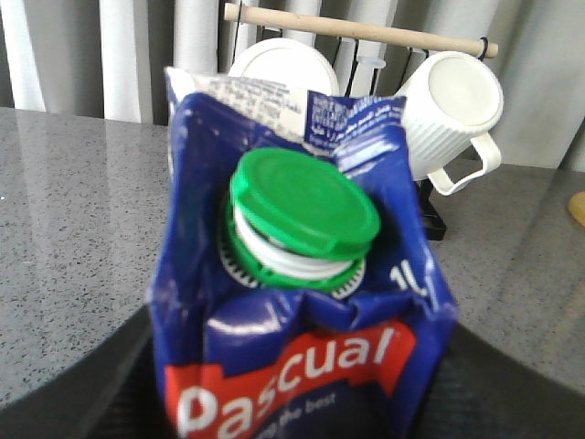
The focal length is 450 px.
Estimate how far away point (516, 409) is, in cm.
6.4
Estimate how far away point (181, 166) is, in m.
0.080
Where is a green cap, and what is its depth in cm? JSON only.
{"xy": [293, 196], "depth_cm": 8.0}
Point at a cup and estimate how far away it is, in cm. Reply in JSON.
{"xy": [453, 95], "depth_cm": 35.7}
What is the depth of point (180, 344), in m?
0.066
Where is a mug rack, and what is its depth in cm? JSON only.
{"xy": [269, 18], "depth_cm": 38.3}
